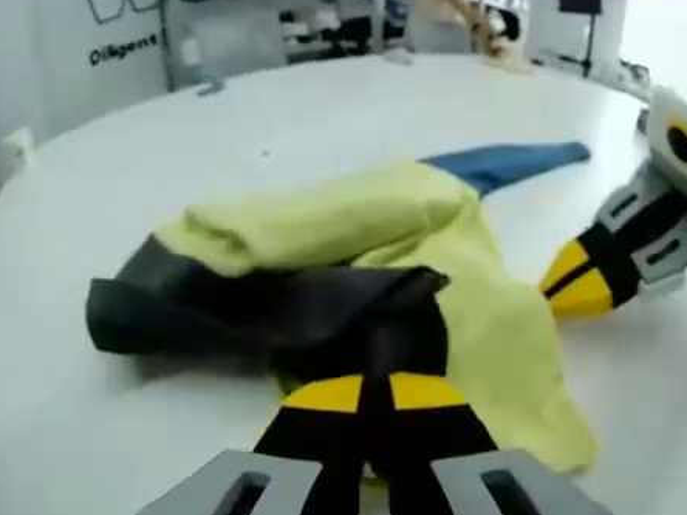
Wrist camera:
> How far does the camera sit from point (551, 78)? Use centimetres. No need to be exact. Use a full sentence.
Point (551, 78) appears at a camera distance of 106 centimetres.
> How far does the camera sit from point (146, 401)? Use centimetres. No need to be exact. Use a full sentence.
Point (146, 401) appears at a camera distance of 15 centimetres.
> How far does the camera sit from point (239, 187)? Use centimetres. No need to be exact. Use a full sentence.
Point (239, 187) appears at a camera distance of 32 centimetres.
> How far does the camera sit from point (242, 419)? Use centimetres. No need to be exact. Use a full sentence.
Point (242, 419) appears at a camera distance of 15 centimetres.
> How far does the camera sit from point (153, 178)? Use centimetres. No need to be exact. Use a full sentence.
Point (153, 178) appears at a camera distance of 35 centimetres.
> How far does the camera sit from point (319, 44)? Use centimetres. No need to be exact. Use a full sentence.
Point (319, 44) appears at a camera distance of 190 centimetres.
